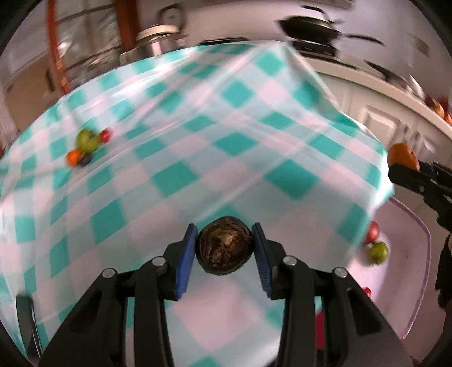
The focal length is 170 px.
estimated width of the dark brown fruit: 4 centimeters
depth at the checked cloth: 37 centimeters
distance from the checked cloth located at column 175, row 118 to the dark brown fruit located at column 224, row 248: 35 centimeters
